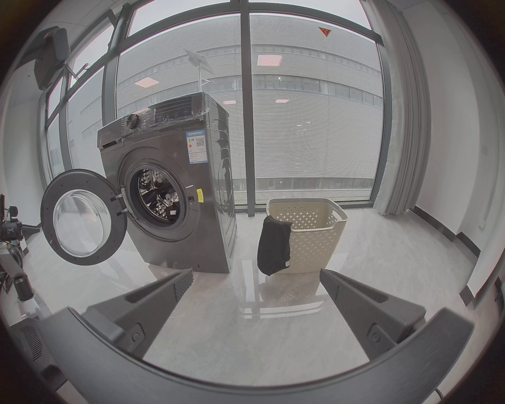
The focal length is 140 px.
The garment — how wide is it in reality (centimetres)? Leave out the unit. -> 14
